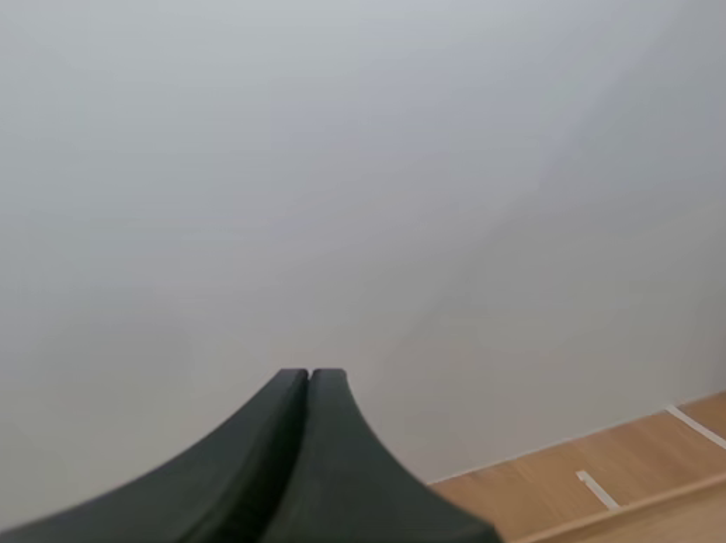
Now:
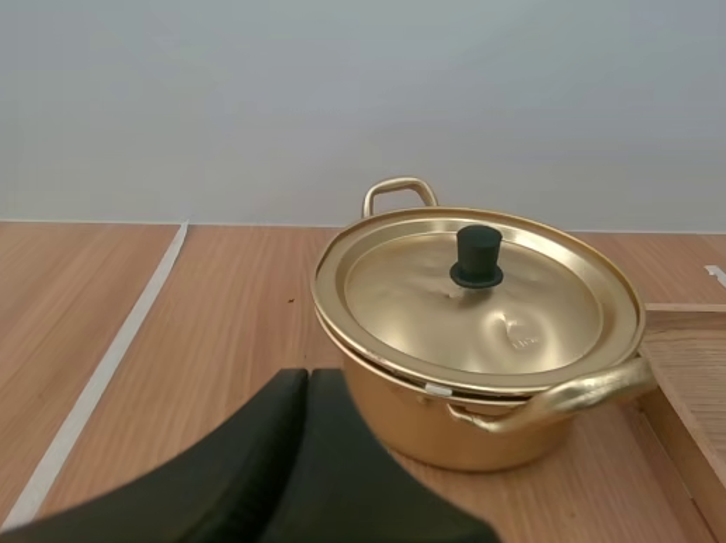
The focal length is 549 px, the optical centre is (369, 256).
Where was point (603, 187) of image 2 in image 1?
[490, 433]
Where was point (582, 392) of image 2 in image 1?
out of view
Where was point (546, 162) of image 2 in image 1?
[444, 429]
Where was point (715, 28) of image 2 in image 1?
[517, 321]
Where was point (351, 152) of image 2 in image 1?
hidden
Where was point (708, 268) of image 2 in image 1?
[578, 474]
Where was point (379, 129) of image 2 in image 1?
hidden
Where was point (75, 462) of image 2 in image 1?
out of view
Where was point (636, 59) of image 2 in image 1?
[477, 352]
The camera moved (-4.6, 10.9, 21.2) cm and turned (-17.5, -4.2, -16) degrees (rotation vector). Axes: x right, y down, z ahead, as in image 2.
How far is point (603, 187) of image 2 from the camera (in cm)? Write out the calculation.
Match in image 1: (490, 433)
Lens distortion: small
With the camera's turn undone = (490, 433) rotated by (17.5, 4.2, 16) degrees = (496, 293)
Shift in x = 496 - 603 = -107 px
Pixels from centre = 496 - 369 = 127 px
Depth = (focal length · move right - pixels from centre · move ahead) / shift = (549 · (-4.6) - 127 · 21.2) / (-107) = (-2525.4 - 2692.4) / (-107) = -5217.8 / (-107) = 48.8 cm
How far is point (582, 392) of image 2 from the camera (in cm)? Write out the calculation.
Match in image 1: out of view, so can't triangulate
Depth by eye ≈ 20.0 cm
